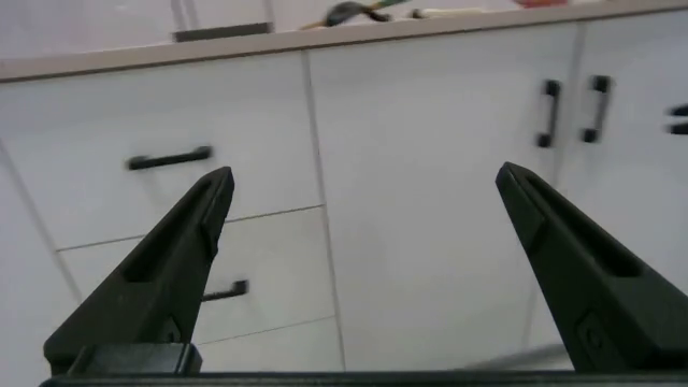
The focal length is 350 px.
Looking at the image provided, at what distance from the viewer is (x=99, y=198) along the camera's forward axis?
0.475 metres

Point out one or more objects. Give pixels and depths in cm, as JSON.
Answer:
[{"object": "drawers", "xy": [162, 117], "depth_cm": 44.8}]

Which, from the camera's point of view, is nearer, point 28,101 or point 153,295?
point 153,295

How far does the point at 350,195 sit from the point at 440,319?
33.4 centimetres

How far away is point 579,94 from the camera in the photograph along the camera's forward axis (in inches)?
21.69

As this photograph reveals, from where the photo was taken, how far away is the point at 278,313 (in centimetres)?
59.9

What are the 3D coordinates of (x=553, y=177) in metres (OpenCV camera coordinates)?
(0.365, -0.036, 0.606)

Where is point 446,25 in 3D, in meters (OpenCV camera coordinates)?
(0.135, -0.225, 0.454)

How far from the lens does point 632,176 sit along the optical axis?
0.640 metres

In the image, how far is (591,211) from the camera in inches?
25.77

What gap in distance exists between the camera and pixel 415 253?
606mm

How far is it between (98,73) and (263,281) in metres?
0.358

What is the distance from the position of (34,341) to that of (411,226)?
61.0 centimetres

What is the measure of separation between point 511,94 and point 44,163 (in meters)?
0.646

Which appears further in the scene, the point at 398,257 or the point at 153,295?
the point at 398,257

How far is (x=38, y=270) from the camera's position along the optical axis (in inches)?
19.63

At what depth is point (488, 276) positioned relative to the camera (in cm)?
66.5

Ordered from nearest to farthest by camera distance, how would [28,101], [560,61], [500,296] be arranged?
1. [28,101]
2. [560,61]
3. [500,296]
